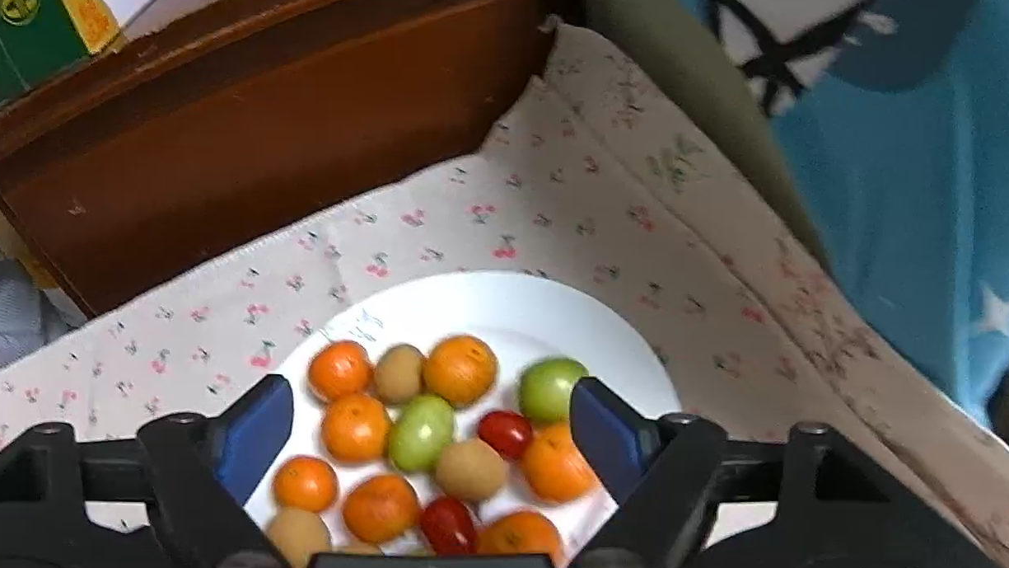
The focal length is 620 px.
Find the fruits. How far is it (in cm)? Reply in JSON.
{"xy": [422, 430], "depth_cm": 25.0}
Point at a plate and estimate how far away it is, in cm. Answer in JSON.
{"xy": [635, 348], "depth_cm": 26.1}
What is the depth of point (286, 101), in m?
0.388
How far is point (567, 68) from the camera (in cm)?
35.9
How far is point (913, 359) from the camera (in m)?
0.147
